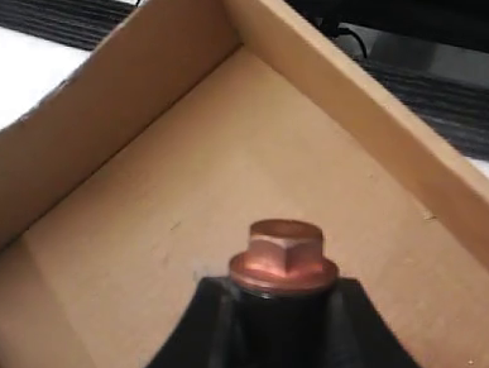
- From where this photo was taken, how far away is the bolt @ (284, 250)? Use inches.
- It's about 4.0 in away.
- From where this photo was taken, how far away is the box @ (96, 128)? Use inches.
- It's about 8.3 in away.
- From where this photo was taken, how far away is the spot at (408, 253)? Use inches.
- It's about 7.6 in away.
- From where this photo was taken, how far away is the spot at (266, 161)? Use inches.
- It's about 8.6 in away.
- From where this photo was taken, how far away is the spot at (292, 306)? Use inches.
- It's about 3.9 in away.
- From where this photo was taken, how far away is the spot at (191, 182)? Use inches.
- It's about 8.8 in away.
